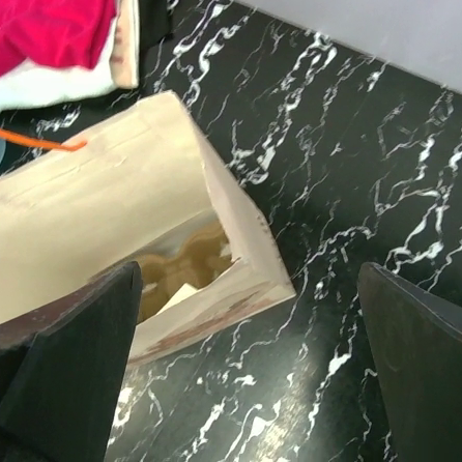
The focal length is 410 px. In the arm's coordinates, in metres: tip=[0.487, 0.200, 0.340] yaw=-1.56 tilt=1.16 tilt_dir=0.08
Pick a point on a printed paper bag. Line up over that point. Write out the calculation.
Printed paper bag: at (4, 252)
Where the gripper would land: (299, 314)
Gap right in the image: about -0.228 m
Gap up in the image: about 0.043 m
Image right, in the arm's axes = (cos(yaw), sin(yaw)) = (cos(-1.56), sin(-1.56)) = (0.011, -1.000)
Image up, in the arm's axes = (-sin(yaw), cos(yaw)) = (1.000, 0.011)
Move = gap right * image right + gap up * image up = -0.228 * (0.011, -1.000) + 0.043 * (1.000, 0.011) = (0.040, 0.228) m
New position = tip + move = (0.487, 0.200) + (0.040, 0.228) = (0.527, 0.428) m
Distance to move = sqrt(0.040^2 + 0.228^2) = 0.231 m
Lined up before moving (within 0.02 m)? 0.231 >= 0.02, so no
